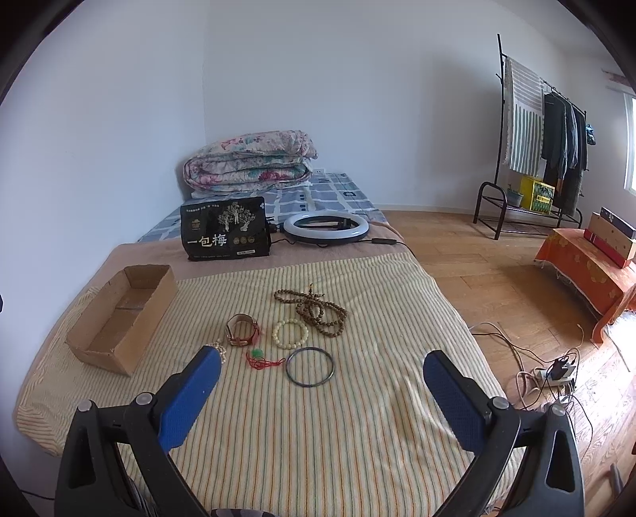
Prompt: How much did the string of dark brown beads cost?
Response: Can't tell from the photo.

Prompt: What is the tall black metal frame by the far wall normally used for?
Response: It is normally used for hanging clothes.

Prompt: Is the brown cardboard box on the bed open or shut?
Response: The cardboard box is open.

Prompt: Would you say the spot at pixel (282,337) is behind the spot at pixel (315,130), depth-wise, from the camera's view?
Response: No.

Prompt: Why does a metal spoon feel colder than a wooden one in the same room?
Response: Metal conducts heat away from your hand faster than wood does.

Prompt: Distance to the black snack bag located at (225,229) exceeds distance to the spot at pixel (413,384) by how much? No need to be exact.
Response: Roughly 0.28 m farther from the camera.

Prompt: Camera-to-folded quilt located at (251,165) range? No need to be exact.
Response: Depth: 1.19 m.

Prompt: If you stretched a string from the folded quilt located at (251,165) straight to the spot at pixel (318,110), how long would it be? No need to be exact.
Response: About 0.72 m, straight-line.

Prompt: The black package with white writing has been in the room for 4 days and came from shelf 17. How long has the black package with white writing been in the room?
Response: 4 days

